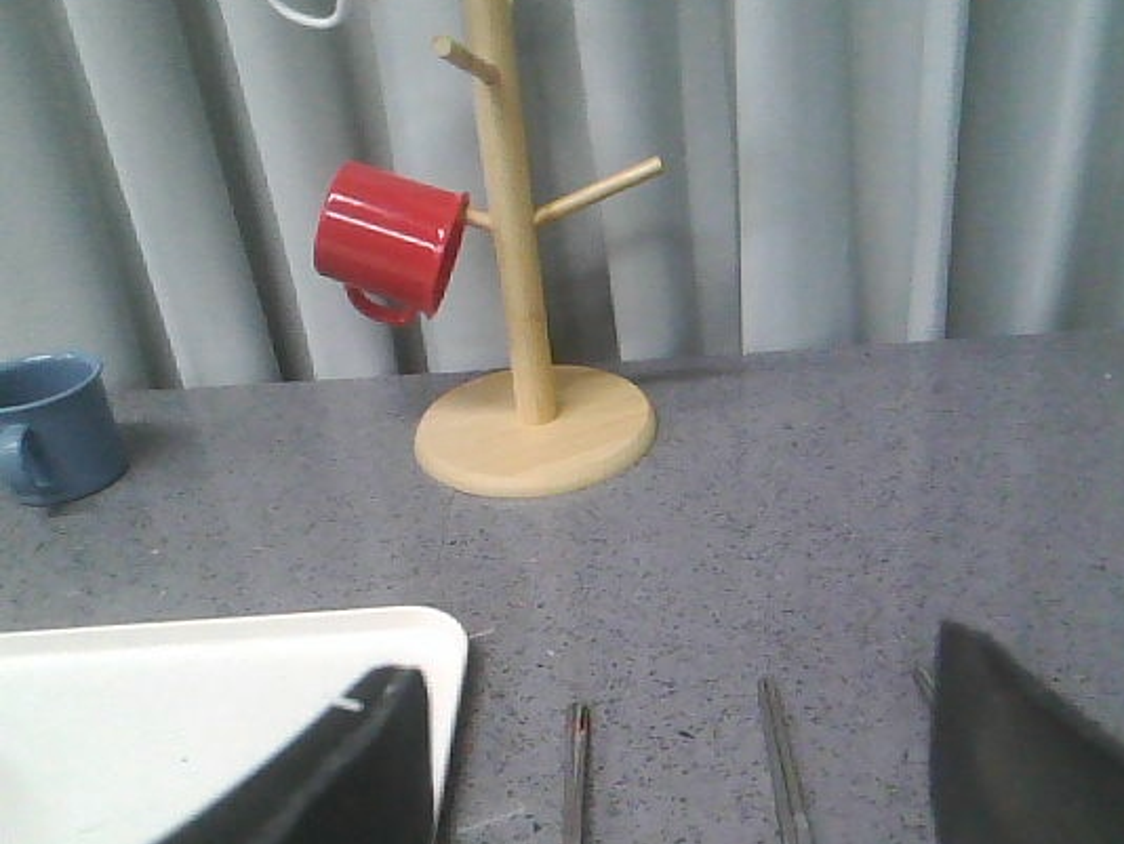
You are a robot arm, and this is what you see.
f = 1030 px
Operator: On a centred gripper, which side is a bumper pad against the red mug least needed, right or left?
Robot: right
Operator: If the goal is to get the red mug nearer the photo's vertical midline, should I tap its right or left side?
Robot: left
